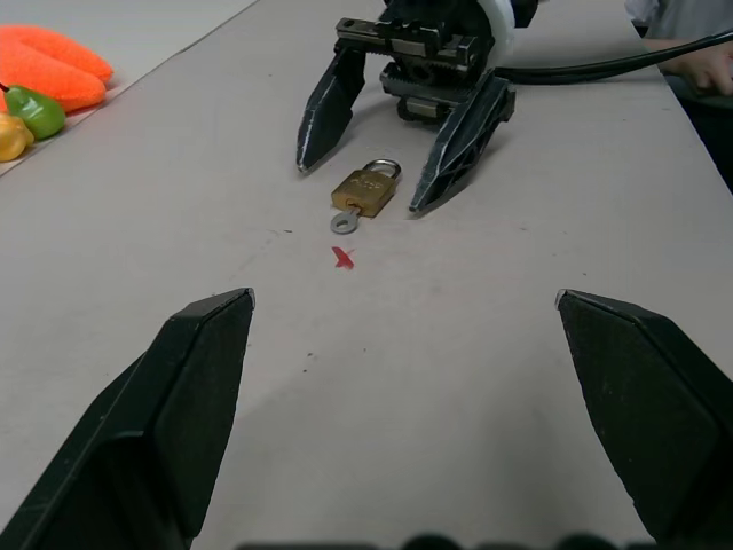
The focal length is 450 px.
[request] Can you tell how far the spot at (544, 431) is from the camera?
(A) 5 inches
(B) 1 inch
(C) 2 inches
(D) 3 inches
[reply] A
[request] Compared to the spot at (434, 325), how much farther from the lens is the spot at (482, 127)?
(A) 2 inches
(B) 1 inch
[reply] A
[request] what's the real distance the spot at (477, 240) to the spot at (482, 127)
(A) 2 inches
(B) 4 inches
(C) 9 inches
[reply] A
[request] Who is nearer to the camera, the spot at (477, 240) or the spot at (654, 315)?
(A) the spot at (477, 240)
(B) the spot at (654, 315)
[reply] B
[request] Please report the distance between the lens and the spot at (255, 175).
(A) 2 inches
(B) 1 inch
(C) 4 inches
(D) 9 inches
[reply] D
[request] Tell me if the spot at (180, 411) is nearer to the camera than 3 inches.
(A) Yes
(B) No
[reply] A
